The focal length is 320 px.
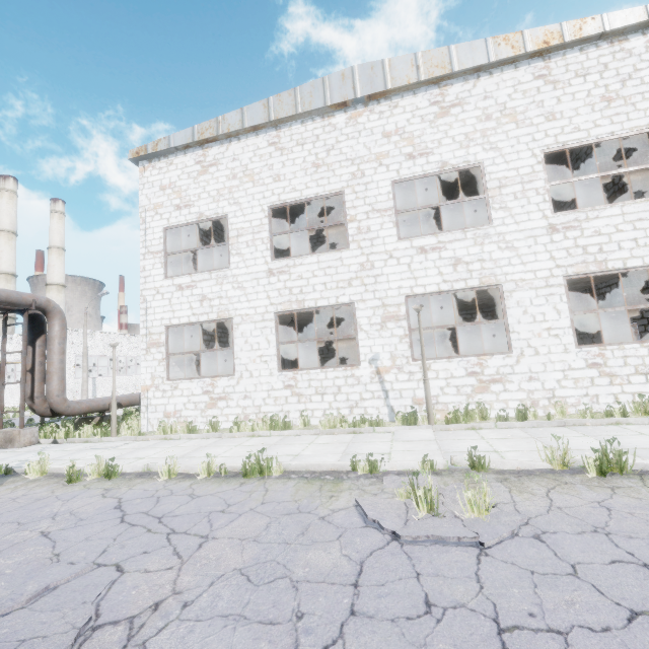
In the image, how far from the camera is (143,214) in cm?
1330

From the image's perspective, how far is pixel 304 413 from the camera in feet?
35.5

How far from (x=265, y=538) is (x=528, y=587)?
2.56m

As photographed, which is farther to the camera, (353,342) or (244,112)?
(353,342)

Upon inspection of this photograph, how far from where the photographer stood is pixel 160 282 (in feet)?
41.8

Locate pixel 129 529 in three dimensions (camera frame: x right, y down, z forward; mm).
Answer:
(-2505, 2635, 4164)

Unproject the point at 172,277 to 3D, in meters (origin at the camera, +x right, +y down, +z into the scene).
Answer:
(-5.92, -1.84, 12.68)

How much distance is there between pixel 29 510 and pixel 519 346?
11503 millimetres

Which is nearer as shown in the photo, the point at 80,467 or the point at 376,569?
the point at 376,569

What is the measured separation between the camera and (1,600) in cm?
295

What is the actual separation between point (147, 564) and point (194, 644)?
140cm

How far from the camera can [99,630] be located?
2.50 m

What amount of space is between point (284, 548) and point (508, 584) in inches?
82.5

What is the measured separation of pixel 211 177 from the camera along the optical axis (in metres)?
12.7

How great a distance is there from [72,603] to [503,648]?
3407 mm

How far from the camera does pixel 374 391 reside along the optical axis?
10367 mm

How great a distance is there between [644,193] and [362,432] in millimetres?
12379

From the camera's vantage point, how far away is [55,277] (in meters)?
52.0

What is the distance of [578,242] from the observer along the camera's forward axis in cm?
945

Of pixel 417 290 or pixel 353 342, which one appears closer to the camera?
pixel 417 290

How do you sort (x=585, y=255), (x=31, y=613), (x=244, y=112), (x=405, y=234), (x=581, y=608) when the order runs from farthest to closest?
(x=405, y=234)
(x=244, y=112)
(x=585, y=255)
(x=31, y=613)
(x=581, y=608)

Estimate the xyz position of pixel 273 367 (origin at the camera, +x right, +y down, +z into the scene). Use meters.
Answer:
(-1.78, 1.50, 11.27)

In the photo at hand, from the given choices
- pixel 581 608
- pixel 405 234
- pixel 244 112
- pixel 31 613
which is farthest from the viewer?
pixel 405 234
